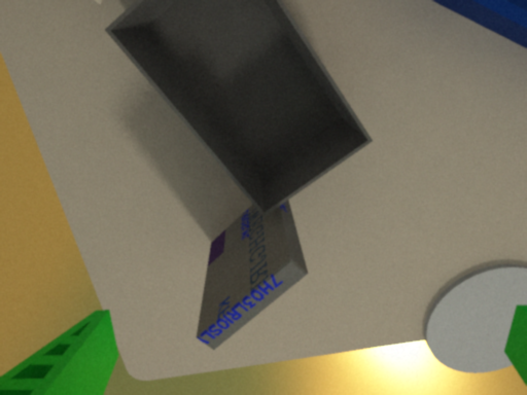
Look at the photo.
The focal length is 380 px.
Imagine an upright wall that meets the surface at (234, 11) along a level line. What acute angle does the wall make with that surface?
90 degrees
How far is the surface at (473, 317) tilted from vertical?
90 degrees
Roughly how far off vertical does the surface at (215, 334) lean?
90 degrees
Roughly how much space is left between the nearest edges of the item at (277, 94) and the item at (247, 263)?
0.8 centimeters
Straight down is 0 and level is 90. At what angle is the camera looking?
24 degrees
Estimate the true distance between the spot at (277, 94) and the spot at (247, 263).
8.9 centimeters
